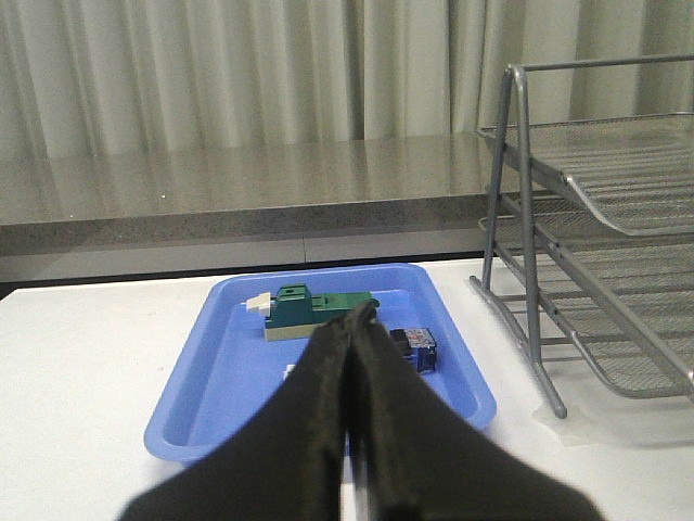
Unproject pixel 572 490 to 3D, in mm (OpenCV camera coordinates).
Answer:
(25, 28, 60)

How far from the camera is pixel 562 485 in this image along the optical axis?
0.201 ft

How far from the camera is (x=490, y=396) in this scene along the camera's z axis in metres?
0.405

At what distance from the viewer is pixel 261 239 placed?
2.448 ft

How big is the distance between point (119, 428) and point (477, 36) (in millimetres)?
1070

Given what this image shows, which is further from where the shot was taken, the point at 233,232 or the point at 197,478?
the point at 233,232

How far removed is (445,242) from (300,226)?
205 mm

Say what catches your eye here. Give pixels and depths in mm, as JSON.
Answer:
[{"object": "green block", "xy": [313, 309], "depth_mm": 558}]

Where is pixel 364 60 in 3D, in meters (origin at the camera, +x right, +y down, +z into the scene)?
(0.039, -0.397, 1.204)

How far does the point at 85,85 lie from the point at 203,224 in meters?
0.685

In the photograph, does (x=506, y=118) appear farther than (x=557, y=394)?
Yes

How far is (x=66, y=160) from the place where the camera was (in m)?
1.213

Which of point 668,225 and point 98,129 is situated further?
point 98,129

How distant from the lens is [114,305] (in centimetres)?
68.1

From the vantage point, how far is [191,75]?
1.224 m

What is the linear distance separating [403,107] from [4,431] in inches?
39.74

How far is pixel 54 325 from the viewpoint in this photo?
25.13 inches

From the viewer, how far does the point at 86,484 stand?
391mm
